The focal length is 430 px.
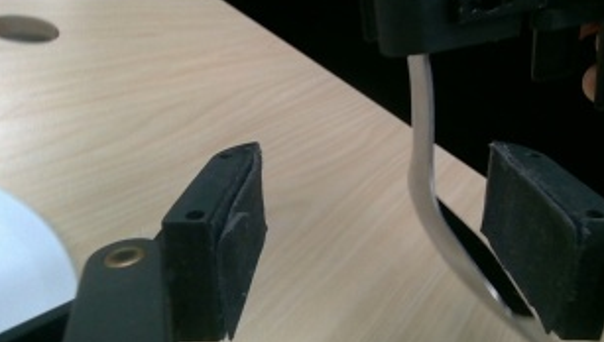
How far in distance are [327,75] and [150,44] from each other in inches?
7.54

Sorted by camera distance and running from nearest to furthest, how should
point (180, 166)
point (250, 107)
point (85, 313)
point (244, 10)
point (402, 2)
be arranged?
1. point (85, 313)
2. point (402, 2)
3. point (180, 166)
4. point (250, 107)
5. point (244, 10)

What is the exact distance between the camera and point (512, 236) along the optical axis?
0.087 meters

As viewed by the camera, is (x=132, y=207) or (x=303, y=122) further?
(x=303, y=122)

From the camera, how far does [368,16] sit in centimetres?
12.6

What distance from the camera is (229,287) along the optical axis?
0.255ft

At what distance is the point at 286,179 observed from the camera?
324 mm

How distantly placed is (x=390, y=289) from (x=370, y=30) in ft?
0.632

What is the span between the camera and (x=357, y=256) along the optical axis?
11.32 inches

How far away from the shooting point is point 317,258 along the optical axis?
276mm

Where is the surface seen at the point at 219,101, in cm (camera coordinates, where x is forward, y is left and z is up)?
(37.8, 7.2, 6.1)

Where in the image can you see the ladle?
(423, 156)

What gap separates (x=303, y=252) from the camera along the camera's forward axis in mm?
276

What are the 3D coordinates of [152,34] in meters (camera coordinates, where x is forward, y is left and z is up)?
(0.432, 0.149, 0.137)

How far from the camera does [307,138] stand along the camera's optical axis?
0.378 meters

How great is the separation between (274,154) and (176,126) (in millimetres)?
78

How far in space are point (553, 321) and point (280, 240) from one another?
0.212 meters

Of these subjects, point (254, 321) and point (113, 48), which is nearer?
point (254, 321)
